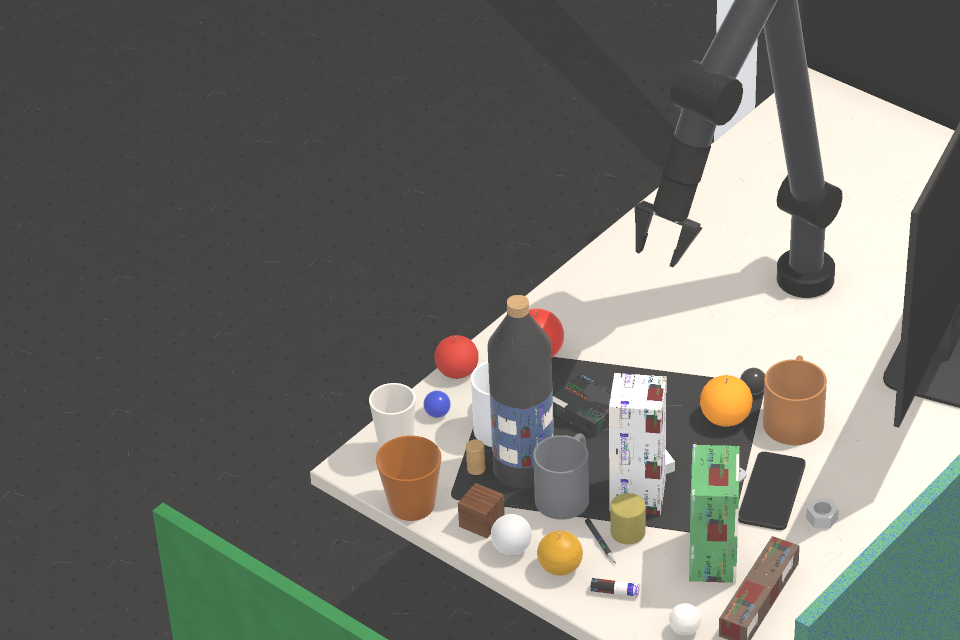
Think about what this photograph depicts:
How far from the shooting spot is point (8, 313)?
5.442m

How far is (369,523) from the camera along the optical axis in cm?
497.4

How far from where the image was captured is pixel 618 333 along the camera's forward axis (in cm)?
423.6

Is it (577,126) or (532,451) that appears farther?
(577,126)

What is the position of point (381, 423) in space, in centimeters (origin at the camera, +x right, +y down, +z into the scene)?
(-13.9, 14.7, 398.4)

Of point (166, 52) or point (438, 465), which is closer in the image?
point (438, 465)

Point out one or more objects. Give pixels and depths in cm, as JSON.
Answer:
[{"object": "ball", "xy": [437, 404], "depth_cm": 408.3}, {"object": "cube", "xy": [480, 510], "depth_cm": 389.6}]

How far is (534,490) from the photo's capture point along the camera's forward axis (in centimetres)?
395.3

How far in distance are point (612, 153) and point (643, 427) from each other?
198.1cm

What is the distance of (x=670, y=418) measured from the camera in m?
4.089

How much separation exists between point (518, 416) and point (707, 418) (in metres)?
0.317

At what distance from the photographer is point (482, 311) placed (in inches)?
212.41

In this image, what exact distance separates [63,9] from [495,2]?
0.955 m

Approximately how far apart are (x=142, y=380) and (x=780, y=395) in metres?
1.604

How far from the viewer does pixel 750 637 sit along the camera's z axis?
3753 mm

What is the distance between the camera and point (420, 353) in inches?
209.07

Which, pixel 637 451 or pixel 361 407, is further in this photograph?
pixel 361 407

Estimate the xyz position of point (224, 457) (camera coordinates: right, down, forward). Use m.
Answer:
(-0.465, 0.250, 5.115)
